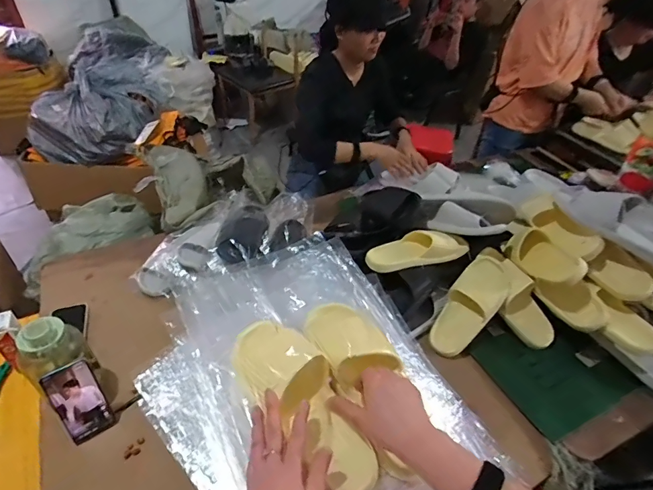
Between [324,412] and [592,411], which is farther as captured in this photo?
[592,411]

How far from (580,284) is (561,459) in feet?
1.279

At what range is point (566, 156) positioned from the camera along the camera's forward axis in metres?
1.847

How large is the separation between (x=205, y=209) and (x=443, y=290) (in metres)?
0.755

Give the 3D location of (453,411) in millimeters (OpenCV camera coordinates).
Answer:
(172, 227, 550)

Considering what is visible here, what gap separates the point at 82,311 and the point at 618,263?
1.303 m

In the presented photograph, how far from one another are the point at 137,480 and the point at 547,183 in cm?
133.2

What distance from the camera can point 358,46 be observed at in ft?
4.551

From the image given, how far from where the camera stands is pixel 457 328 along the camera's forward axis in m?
0.958

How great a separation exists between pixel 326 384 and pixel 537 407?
0.651m

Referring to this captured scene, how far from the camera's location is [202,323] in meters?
0.607

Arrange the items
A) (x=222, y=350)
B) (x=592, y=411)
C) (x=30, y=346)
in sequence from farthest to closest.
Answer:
(x=592, y=411) > (x=30, y=346) > (x=222, y=350)

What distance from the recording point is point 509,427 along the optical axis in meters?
0.858

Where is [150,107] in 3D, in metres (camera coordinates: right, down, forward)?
(-1.061, -0.825, 2.322)

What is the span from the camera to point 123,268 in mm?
1064

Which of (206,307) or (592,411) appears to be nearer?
(206,307)

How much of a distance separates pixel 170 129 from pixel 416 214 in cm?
191.5

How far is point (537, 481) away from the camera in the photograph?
31.33 inches

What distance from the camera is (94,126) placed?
6.365 ft

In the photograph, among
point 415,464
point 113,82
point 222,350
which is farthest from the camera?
point 113,82

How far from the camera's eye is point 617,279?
100.0 centimetres

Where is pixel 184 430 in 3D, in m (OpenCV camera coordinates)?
(-0.186, 0.243, 0.507)
